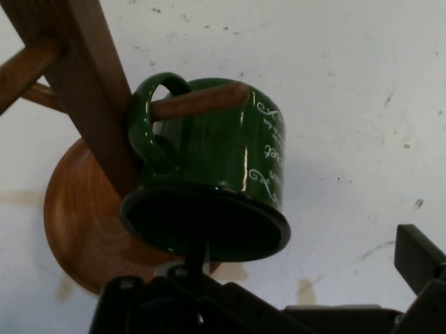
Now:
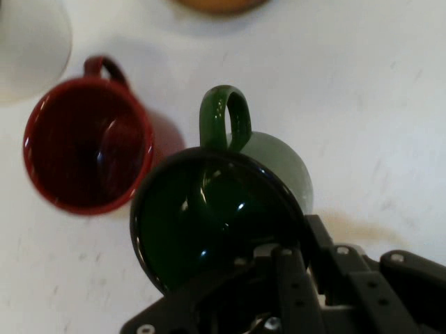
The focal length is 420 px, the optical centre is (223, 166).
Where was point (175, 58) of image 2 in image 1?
out of view
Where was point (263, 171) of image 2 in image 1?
moved
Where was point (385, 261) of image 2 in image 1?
on the gripper
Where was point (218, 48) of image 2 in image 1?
out of view
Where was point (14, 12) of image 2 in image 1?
out of view
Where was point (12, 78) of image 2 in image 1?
out of view
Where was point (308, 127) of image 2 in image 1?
out of view
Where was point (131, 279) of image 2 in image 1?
out of view
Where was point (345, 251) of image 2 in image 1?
on the gripper
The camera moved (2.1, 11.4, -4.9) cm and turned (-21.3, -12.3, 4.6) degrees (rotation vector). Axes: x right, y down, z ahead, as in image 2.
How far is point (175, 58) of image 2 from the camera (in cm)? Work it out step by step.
In image 1: out of view, so can't triangulate
Depth ≈ 38.2 cm
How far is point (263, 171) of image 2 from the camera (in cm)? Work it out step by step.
In image 1: it moved, so can't triangulate
Depth ≈ 17.1 cm
